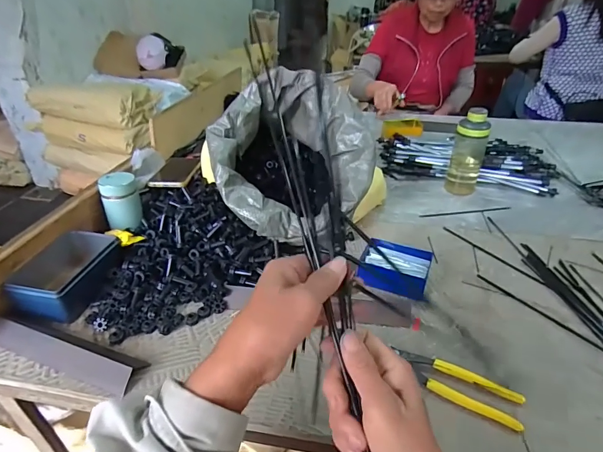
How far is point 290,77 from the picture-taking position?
74.1 cm

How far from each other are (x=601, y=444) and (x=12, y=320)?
2.558 feet

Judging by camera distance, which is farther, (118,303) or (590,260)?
(590,260)

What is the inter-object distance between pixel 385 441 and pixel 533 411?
30.1 cm

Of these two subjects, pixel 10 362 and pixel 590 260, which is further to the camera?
pixel 590 260

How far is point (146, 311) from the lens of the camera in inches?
21.82

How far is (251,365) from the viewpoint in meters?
0.23

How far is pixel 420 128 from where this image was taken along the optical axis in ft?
3.87

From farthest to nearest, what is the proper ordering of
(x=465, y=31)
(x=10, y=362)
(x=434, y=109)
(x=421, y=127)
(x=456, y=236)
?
(x=434, y=109), (x=465, y=31), (x=421, y=127), (x=456, y=236), (x=10, y=362)

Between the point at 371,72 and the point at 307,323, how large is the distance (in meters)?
1.63

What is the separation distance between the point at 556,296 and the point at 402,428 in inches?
19.87

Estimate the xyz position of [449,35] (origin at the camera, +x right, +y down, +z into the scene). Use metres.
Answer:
(0.642, -0.826, 1.607)

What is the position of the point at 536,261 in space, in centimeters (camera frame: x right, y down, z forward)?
(43.7, 6.5, 69.1)

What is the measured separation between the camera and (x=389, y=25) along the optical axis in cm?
155.0

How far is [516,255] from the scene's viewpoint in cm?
70.3

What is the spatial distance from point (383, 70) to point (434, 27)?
276 millimetres

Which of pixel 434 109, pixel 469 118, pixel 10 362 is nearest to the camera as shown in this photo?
pixel 10 362

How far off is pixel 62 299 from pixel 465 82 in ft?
6.01

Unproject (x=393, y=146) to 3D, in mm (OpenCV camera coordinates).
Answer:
(254, -218, 1023)

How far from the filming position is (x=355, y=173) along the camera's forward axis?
0.68 metres

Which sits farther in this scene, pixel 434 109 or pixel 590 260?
pixel 434 109

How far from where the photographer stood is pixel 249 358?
0.23 metres

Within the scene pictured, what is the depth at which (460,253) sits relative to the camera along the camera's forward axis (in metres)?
0.71
